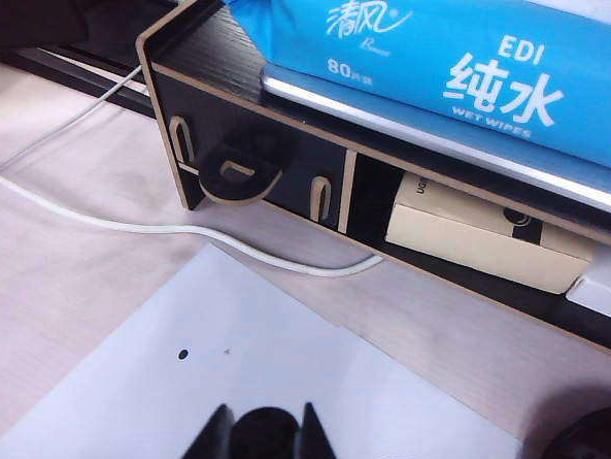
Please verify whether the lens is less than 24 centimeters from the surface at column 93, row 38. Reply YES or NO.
NO
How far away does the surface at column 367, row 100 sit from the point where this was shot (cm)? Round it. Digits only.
19
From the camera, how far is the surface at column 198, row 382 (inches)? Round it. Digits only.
9
